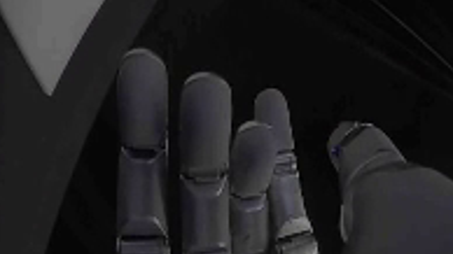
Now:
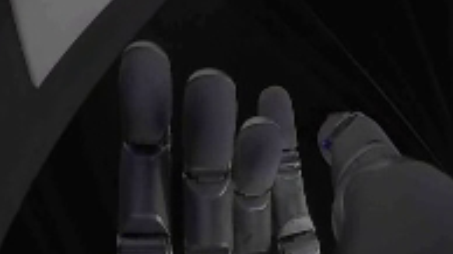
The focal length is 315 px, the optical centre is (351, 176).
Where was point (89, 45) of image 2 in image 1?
[97, 40]
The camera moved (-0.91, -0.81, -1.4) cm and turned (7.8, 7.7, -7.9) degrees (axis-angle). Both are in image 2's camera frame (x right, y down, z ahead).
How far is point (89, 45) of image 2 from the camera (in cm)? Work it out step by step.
Same point in image 1: (97, 40)
Lens distortion: too large to triangulate
Depth by eye ≈ 21.8 cm
